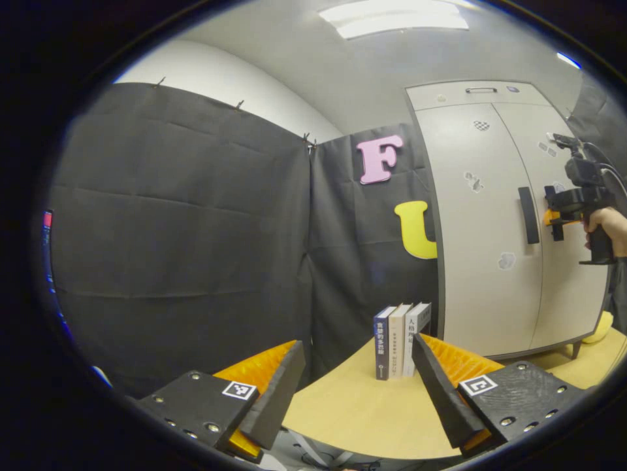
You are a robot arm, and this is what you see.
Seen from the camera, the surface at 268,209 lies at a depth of 1.056 m.
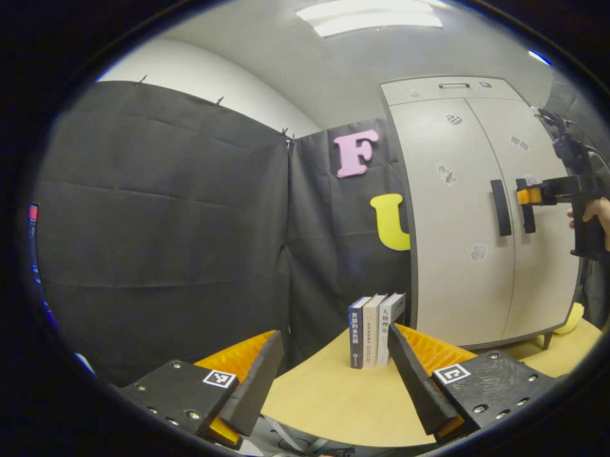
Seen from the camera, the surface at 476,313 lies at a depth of 0.330 m.
